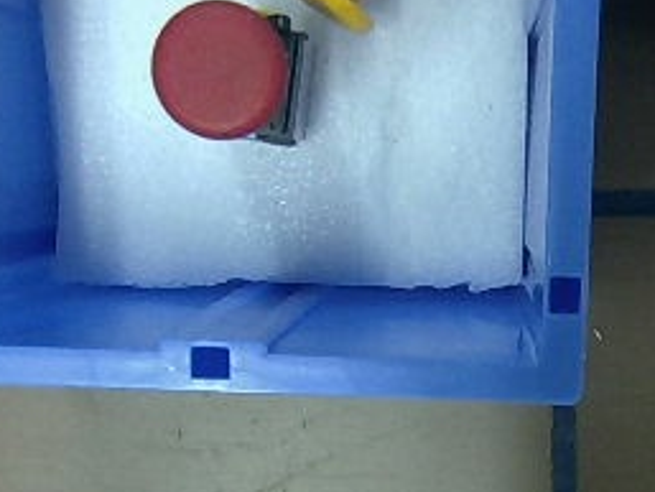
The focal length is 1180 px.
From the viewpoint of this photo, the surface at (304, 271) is 0.425 metres away.
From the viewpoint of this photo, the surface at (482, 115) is 0.415 metres away.
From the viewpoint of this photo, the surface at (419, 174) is 0.418 metres away.
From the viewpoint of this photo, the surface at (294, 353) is 0.325 metres away.
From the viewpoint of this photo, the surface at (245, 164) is 0.424 metres away.
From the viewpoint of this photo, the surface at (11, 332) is 0.351 metres away.
